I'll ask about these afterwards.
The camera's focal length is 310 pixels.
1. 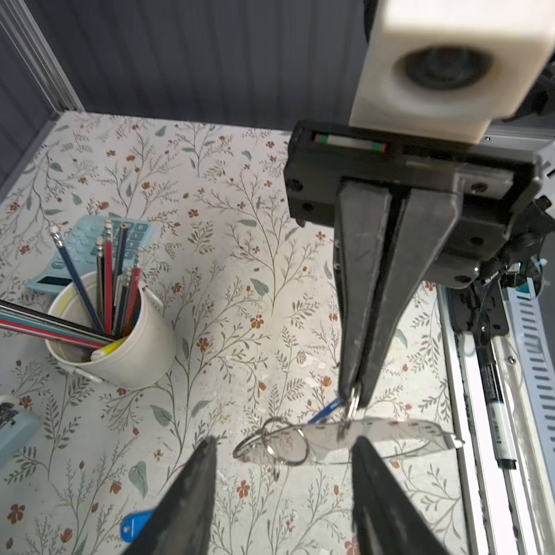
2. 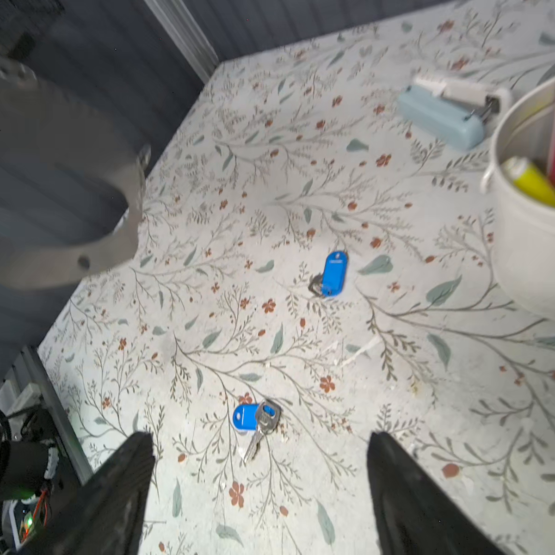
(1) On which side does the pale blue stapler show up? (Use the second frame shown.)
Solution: Right.
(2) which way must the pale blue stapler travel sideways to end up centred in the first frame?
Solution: Right.
